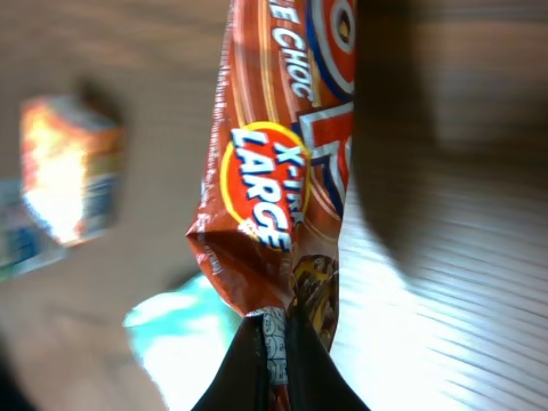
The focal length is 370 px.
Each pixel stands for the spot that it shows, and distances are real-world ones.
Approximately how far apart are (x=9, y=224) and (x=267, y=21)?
0.218 m

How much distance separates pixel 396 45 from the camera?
11.9 cm

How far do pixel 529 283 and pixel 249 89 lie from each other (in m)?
0.099

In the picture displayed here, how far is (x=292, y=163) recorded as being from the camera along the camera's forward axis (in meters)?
0.090

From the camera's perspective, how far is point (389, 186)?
0.130 meters

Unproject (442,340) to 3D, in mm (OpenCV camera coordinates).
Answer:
(59, 47, 130)

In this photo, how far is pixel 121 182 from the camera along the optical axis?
0.223 metres

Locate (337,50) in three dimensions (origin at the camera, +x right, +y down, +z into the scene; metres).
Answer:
(0.016, -0.040, 0.096)

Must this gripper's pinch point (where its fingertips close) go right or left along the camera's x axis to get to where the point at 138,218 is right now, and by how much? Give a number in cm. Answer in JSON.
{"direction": "left", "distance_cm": 8.0}

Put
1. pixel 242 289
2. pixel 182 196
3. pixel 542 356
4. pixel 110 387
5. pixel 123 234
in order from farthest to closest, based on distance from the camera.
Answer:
pixel 110 387, pixel 123 234, pixel 182 196, pixel 542 356, pixel 242 289

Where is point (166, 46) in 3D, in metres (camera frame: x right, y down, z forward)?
(-0.053, -0.078, 0.179)

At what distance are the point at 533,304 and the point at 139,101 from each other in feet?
0.639

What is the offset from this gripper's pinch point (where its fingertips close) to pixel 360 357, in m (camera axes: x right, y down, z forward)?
(0.037, 0.027, 0.055)

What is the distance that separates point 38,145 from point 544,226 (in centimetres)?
24.7

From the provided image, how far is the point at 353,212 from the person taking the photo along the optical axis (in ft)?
0.458

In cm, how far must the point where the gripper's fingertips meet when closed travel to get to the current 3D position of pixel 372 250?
6.0

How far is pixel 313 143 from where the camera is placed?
0.303ft

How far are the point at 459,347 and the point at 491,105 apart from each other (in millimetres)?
80

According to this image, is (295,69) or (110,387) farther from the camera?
(110,387)

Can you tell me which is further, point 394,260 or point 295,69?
point 394,260

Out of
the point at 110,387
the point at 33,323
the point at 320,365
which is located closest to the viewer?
the point at 320,365

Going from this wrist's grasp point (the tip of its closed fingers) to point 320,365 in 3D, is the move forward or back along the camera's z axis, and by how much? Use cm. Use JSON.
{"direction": "back", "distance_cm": 2.9}

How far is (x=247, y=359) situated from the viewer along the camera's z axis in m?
0.071

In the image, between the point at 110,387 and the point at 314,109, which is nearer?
the point at 314,109

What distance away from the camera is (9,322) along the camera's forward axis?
0.427 meters

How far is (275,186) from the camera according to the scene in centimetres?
9.0

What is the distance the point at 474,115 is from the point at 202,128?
114mm
